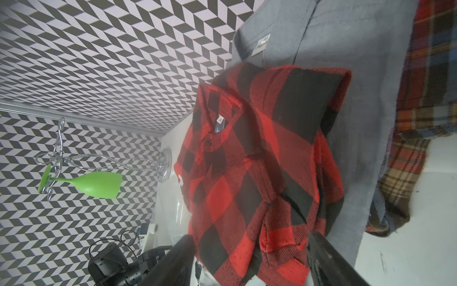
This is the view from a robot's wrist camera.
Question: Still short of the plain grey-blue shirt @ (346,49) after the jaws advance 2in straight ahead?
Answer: yes

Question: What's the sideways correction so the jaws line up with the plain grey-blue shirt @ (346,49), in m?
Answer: right 0.079

